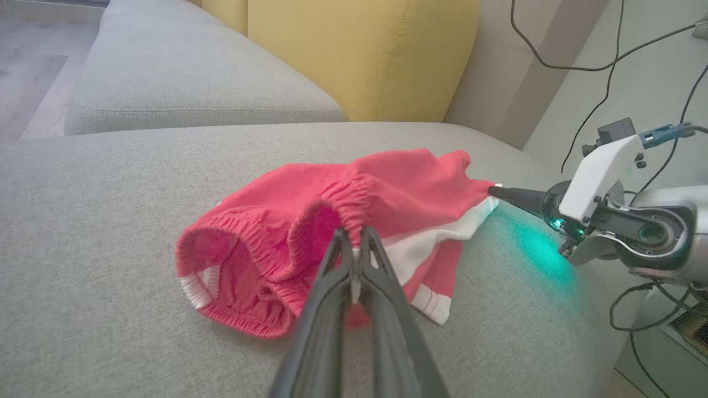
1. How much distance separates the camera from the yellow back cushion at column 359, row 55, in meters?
0.645 m
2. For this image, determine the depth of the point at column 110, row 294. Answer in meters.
0.152 m
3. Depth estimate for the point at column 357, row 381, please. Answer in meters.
0.147 m
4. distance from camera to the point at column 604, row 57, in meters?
0.616 m
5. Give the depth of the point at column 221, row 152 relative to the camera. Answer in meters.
0.300 m
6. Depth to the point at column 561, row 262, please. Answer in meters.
0.289 m
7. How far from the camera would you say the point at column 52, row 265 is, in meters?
0.157 m
